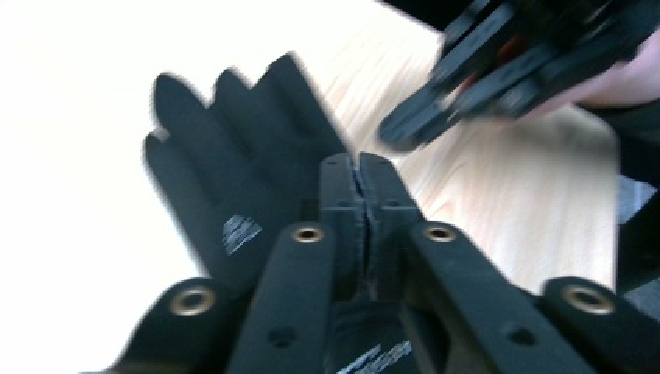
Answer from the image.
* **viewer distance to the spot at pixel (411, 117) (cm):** 18.8
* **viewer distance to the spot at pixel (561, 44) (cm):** 15.9
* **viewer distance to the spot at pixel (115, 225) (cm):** 17.3
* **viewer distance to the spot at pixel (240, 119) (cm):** 21.6
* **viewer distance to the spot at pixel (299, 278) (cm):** 6.2
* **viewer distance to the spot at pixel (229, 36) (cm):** 26.5
